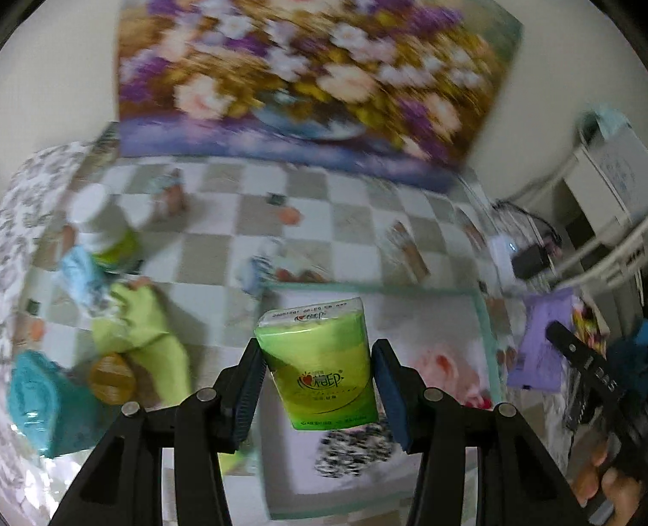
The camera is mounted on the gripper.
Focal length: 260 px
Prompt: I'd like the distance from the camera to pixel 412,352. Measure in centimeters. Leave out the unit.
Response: 28.2

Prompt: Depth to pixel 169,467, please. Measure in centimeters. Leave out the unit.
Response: 16.0

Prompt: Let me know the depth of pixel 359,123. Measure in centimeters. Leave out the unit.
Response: 35.1

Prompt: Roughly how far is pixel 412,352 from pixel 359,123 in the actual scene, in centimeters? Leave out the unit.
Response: 32.5

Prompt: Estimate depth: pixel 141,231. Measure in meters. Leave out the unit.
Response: 0.273

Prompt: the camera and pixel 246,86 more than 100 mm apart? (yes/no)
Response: Yes

